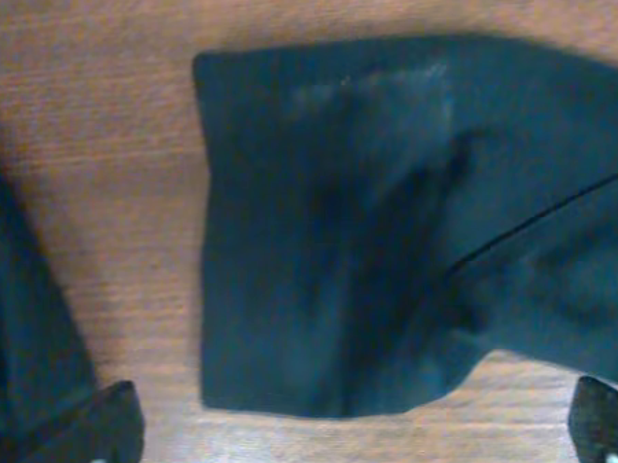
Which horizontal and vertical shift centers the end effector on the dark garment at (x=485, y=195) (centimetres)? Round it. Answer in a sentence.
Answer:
The offset is 4 cm right and 2 cm up.
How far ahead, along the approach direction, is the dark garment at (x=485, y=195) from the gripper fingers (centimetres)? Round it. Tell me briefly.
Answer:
7 cm along the approach axis.
